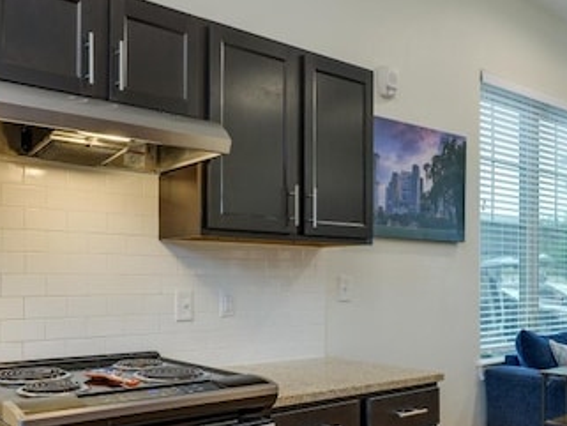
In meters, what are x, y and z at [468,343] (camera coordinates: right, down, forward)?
(1.11, 0.79, 3.82)

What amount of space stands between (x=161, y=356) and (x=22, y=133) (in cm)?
100

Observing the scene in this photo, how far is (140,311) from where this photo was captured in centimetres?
251

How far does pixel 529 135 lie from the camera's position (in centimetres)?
447

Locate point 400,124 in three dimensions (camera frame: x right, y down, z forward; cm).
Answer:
(63, -46, 353)

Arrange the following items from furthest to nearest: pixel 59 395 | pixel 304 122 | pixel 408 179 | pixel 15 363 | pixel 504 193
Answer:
1. pixel 504 193
2. pixel 408 179
3. pixel 304 122
4. pixel 15 363
5. pixel 59 395

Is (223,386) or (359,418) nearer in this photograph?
(223,386)

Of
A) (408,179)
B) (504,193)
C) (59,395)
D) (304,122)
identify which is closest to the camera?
(59,395)

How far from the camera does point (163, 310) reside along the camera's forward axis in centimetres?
257

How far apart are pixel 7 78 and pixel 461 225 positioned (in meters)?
2.67

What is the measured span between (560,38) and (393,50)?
188cm

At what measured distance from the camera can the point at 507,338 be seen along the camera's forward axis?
412 cm

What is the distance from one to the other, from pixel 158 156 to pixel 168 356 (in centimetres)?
80

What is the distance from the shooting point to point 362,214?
2.81 m

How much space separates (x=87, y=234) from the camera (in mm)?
2400

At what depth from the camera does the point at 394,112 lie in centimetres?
354

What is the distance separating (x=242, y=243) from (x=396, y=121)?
1264 mm

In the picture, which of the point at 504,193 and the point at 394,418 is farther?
the point at 504,193

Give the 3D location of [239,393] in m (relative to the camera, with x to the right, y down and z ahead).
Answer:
(-0.13, 0.54, 1.89)

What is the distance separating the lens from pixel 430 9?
12.5ft

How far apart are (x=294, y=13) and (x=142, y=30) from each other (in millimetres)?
1111

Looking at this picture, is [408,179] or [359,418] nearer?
[359,418]

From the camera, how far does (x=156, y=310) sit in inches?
101
